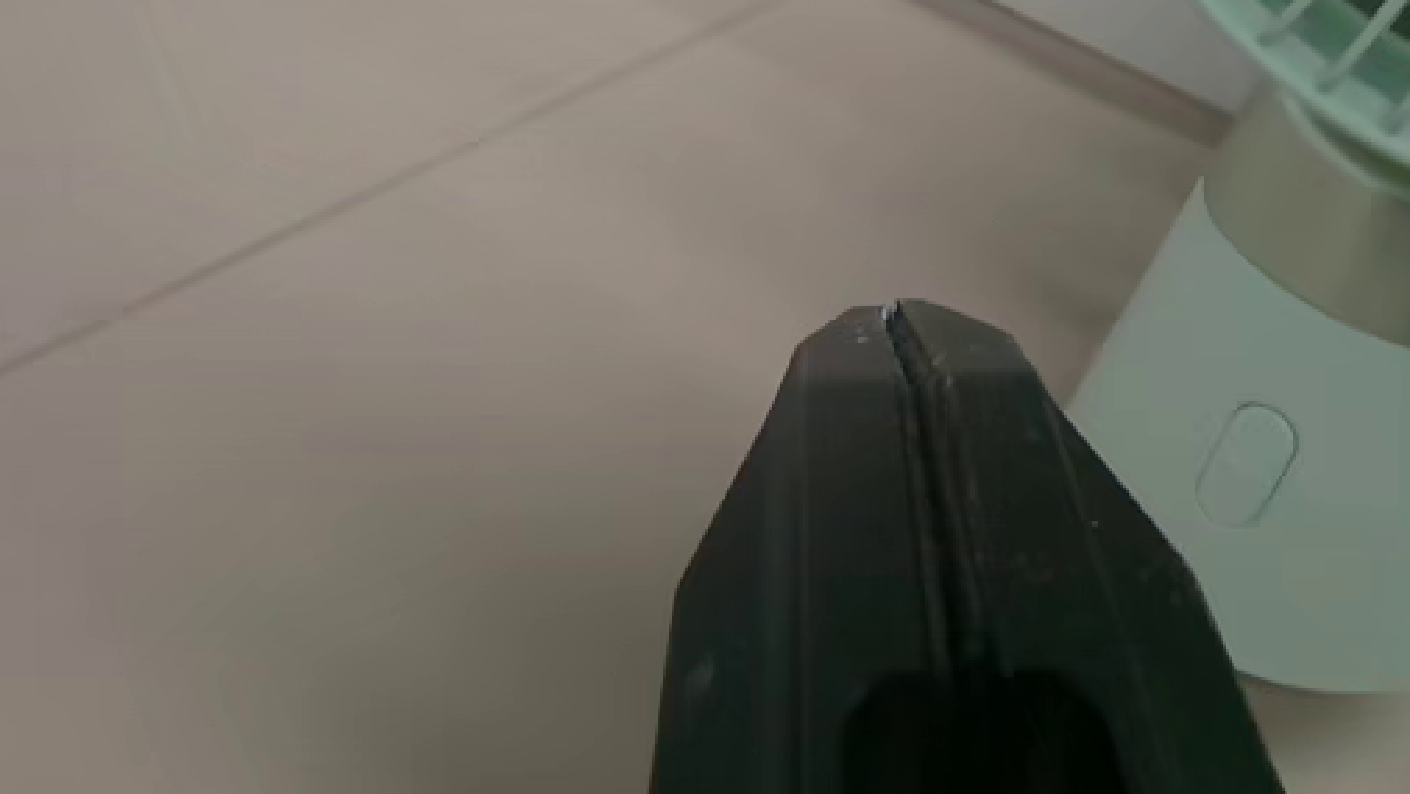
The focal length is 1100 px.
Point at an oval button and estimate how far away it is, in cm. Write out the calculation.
Position in the image: (1246, 463)
Endpoints: (1212, 449), (1279, 483)
Size in the image = √((1279 - 1212)² + (483 - 449)²) = 75 px
Physical size ≈ 1.1 cm
Distance from the camera = focal length · physical size / size in the image = 1100 · 1.1 / 75 = 16.1 cm
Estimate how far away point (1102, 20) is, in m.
0.39
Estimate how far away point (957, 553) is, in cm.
6.2
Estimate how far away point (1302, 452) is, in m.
0.17
